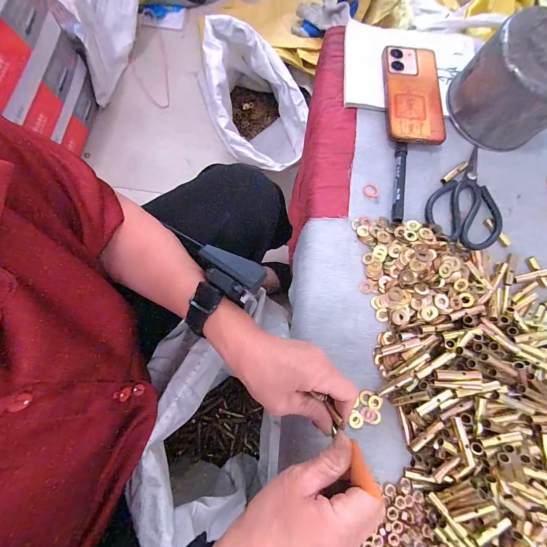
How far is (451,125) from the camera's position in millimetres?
413

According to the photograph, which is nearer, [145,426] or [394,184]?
[145,426]

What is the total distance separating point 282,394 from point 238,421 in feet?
1.161

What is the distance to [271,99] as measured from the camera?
823 mm

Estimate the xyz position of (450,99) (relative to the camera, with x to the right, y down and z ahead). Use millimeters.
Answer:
(252, -247, 414)

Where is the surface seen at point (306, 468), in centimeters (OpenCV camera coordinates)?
(2.8, 16.5, 24.7)

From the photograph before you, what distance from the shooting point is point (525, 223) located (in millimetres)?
392

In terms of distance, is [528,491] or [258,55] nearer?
[528,491]

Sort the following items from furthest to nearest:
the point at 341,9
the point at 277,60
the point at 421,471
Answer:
1. the point at 341,9
2. the point at 277,60
3. the point at 421,471

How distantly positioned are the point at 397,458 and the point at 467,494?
66mm

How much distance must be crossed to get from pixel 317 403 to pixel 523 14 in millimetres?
489

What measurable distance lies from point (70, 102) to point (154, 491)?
876mm

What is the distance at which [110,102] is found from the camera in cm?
76.6

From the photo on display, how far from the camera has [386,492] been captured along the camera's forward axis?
31.3cm

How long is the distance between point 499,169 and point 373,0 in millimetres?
660

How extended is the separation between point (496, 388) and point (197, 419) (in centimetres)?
49.2

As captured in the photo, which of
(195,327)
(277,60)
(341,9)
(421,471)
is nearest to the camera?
(195,327)

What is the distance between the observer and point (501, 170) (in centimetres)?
40.1

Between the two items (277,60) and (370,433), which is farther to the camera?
(277,60)

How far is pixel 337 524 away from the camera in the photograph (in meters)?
0.215

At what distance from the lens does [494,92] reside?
1.168ft

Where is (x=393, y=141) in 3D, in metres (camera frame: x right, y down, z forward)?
(0.161, -0.177, 0.390)

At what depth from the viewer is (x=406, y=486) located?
1.029 ft
